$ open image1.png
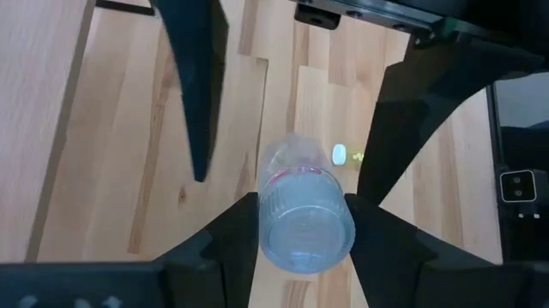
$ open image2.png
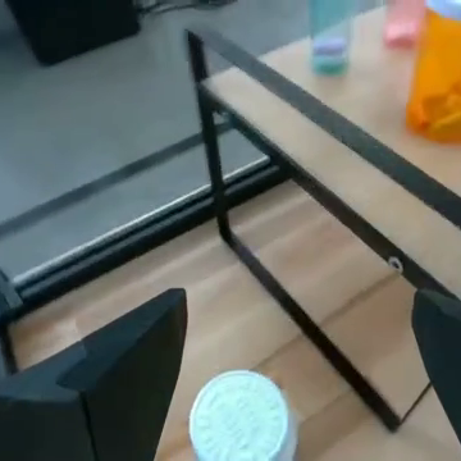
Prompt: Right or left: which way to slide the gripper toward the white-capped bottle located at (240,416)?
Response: left

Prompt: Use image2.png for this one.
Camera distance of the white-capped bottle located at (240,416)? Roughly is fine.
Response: 171 millimetres

